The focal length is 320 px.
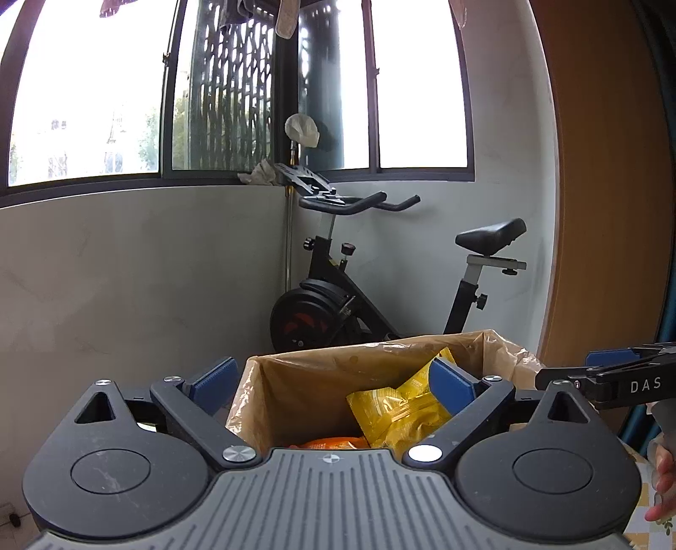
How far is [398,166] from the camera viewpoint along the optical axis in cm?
145.0

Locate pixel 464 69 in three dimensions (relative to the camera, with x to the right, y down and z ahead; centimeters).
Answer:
(59.7, -98.6, 110.2)

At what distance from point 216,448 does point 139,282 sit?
1.123m

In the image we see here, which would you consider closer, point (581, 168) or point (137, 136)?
point (581, 168)

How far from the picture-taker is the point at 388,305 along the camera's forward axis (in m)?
1.476

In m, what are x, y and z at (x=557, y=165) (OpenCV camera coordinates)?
(0.491, -0.265, 0.528)

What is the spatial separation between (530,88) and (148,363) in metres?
1.824

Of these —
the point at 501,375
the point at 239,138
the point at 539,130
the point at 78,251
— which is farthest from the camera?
the point at 239,138

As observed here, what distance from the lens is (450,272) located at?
4.160 ft

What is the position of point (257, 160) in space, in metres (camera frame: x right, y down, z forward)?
(-0.415, -0.699, 1.629)

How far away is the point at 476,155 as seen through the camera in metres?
1.113

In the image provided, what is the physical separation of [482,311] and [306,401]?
3.503 feet

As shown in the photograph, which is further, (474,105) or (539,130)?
(474,105)

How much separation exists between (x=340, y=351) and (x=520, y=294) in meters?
1.043

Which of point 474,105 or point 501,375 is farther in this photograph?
point 474,105

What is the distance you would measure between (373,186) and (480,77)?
712 mm

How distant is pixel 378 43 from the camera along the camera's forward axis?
4.282ft

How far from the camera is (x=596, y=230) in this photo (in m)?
0.491

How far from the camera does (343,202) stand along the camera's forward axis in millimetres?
1087

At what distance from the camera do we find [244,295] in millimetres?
1429

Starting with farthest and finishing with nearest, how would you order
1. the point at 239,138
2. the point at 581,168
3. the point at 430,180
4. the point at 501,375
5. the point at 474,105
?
the point at 239,138 > the point at 430,180 > the point at 474,105 > the point at 581,168 > the point at 501,375

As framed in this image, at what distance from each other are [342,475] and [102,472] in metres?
0.051

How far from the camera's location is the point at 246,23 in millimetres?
1386
